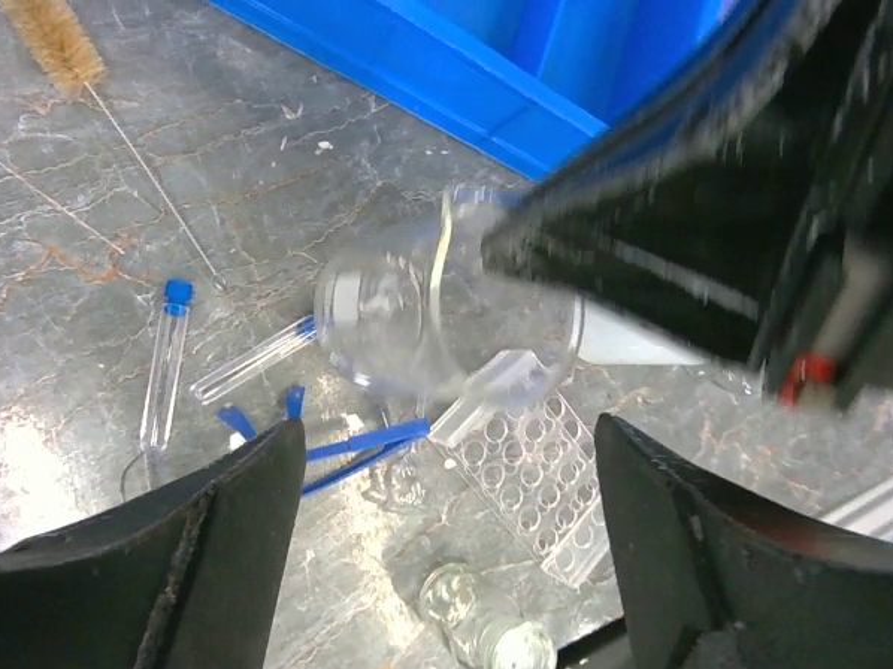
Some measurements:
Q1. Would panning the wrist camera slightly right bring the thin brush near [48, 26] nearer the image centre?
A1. No

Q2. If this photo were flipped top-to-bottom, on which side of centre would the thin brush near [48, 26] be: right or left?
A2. Left

